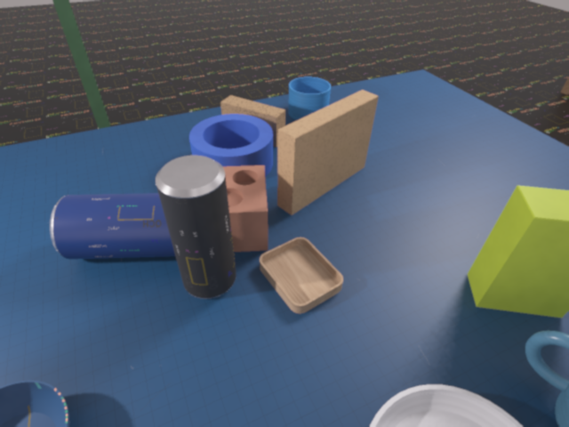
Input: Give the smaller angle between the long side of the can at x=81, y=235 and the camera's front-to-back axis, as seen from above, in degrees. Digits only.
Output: 86
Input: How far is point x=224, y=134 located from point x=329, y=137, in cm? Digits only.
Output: 18.2
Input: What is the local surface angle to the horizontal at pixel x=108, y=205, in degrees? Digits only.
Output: 7
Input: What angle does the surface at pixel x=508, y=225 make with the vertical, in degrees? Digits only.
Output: 0
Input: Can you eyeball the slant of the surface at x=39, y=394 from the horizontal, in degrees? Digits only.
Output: 58
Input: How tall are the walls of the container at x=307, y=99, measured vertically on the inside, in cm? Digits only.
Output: 4.4
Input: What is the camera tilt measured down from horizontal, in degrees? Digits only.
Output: 42
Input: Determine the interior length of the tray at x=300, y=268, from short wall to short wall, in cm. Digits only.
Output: 7.1
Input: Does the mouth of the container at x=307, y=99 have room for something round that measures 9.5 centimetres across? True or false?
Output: false
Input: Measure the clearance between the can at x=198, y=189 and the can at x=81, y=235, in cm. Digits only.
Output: 0.5
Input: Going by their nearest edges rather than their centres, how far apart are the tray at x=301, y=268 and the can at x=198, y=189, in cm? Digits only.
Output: 2.5
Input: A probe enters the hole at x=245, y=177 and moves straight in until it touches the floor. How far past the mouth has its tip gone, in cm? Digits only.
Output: 1.6
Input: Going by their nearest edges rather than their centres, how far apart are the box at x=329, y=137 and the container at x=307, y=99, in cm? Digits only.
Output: 12.1
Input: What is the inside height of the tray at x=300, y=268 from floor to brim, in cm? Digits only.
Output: 1.1
